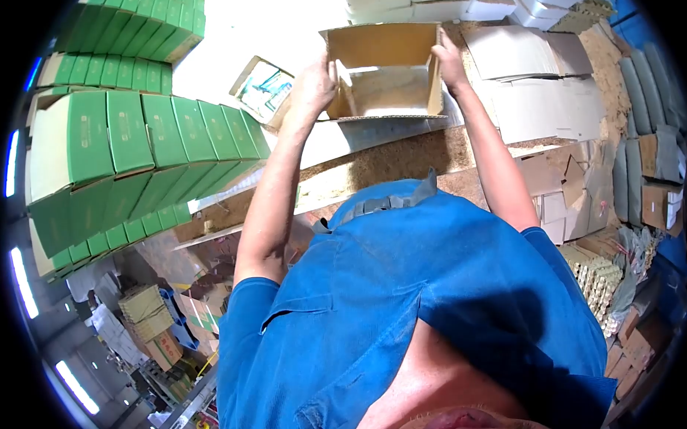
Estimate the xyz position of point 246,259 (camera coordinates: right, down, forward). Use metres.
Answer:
(-0.145, 0.067, 0.313)

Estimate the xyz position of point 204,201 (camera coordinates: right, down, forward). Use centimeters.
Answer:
(-56.6, -4.8, 79.9)

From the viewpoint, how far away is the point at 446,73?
300mm

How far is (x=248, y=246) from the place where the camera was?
323mm

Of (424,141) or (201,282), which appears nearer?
(424,141)

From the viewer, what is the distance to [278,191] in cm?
33.8

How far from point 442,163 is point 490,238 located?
50.9 cm

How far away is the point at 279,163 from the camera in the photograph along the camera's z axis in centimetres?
33.6

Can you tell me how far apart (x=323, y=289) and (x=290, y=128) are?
0.257 m

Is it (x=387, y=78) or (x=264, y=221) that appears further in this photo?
(x=387, y=78)

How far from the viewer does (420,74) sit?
56.6 centimetres

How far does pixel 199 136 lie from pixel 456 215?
0.521m

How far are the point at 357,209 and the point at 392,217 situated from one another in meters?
0.062

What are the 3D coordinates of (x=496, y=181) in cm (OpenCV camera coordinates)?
(25.4, -5.5, 31.2)

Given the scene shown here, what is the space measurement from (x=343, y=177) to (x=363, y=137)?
155 mm

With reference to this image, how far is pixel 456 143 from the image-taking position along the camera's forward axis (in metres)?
0.612

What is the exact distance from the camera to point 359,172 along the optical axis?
2.282ft

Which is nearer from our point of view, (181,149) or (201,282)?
(181,149)

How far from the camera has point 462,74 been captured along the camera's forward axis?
300 mm

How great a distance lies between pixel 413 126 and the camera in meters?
0.598

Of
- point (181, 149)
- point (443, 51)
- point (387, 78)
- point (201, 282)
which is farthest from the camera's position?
point (201, 282)

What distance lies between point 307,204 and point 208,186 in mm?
347

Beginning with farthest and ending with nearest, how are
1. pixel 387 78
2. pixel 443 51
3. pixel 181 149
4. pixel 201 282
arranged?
pixel 201 282
pixel 387 78
pixel 181 149
pixel 443 51
